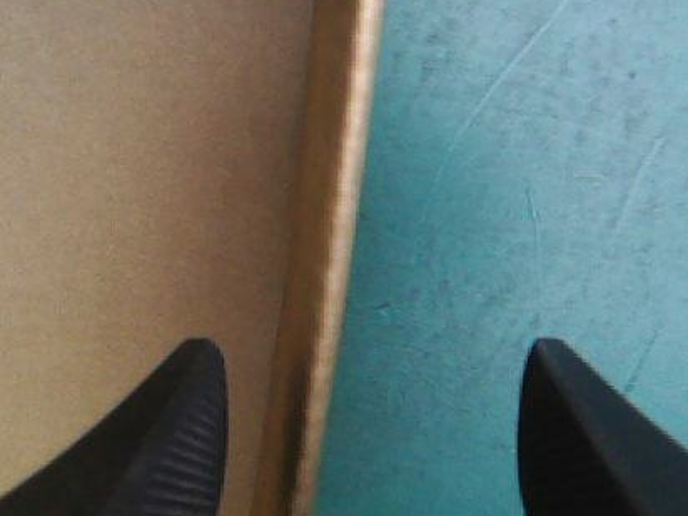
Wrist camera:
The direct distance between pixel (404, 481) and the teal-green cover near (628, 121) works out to 11cm.
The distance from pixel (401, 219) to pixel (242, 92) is 5cm.
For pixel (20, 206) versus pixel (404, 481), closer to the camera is pixel (20, 206).
